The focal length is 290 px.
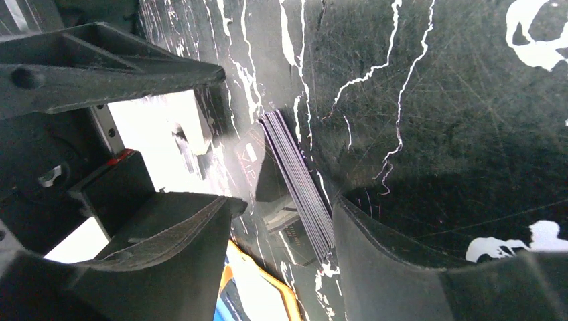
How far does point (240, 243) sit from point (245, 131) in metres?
0.174

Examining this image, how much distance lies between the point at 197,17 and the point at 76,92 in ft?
0.451

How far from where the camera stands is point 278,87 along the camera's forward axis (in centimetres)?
16.5

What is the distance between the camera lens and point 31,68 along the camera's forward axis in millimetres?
111

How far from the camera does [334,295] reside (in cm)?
19.2

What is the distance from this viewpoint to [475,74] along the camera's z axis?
79 mm

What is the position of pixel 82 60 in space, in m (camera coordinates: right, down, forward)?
(-0.101, -0.051, 0.143)

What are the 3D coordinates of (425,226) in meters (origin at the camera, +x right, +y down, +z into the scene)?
(0.054, 0.024, 0.111)

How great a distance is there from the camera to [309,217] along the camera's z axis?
167 millimetres

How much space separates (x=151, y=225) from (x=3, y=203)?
0.075 meters

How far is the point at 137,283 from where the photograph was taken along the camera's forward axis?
5.5cm

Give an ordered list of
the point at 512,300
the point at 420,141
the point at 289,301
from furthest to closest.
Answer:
the point at 289,301 → the point at 420,141 → the point at 512,300

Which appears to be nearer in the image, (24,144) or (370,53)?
(370,53)

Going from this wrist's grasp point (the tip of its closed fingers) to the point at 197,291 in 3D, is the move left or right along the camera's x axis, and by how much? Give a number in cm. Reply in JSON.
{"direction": "left", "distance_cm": 2.6}

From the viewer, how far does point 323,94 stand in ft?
0.440

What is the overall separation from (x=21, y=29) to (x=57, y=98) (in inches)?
11.36

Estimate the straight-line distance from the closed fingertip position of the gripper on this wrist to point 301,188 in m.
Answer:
0.020

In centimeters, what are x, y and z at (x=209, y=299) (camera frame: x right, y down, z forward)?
(-2.8, 5.1, 10.7)

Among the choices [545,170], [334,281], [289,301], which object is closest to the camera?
[545,170]

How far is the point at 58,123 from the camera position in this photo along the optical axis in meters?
0.164

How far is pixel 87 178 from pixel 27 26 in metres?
0.249

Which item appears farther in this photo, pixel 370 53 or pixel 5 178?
pixel 5 178

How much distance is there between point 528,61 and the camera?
0.069m

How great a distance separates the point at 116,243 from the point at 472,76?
0.203m

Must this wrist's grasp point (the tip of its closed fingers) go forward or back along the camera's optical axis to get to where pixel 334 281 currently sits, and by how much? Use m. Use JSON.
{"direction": "forward", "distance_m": 0.037}

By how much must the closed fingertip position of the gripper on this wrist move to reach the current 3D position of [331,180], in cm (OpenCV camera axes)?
(2.6, -1.0, 0.3)
